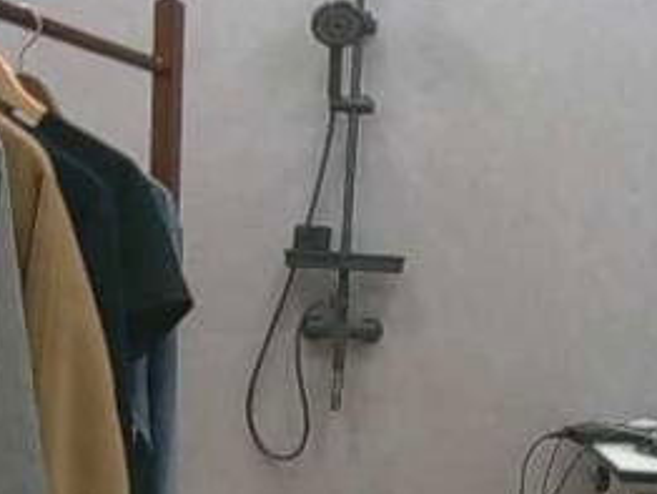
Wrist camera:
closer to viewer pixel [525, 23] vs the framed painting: not in frame
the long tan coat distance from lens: 3.2 ft
